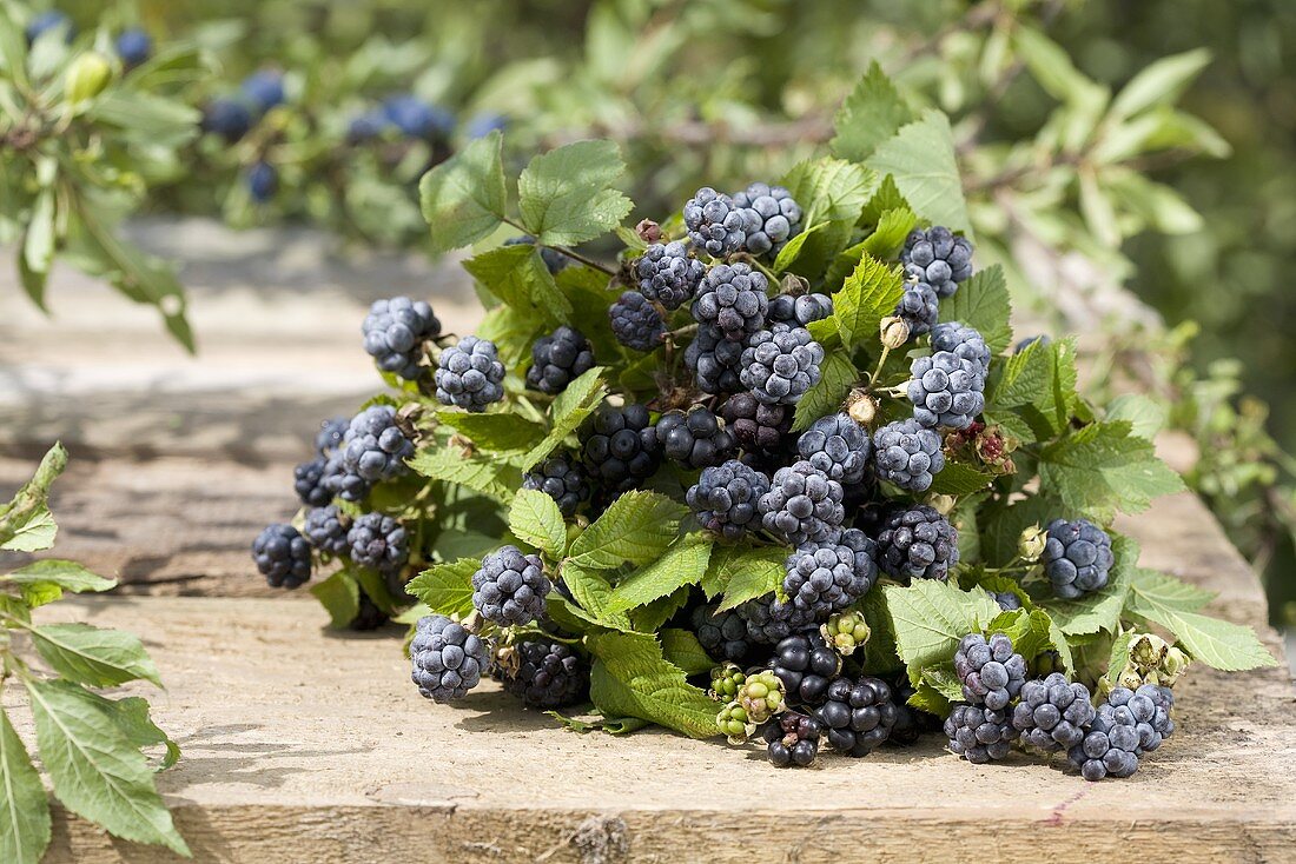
- camera to the green leaf at x=1105, y=471 distance pls
Roughly is fine.
- Estimated at 43 cm.
- What's the depth of point x=721, y=472 in this frame? Roughly is fine.
- It's 41 cm away.
- Estimate the camera's range to the blackberry at x=831, y=575. Roughly is fine.
- Its depth is about 40 cm.
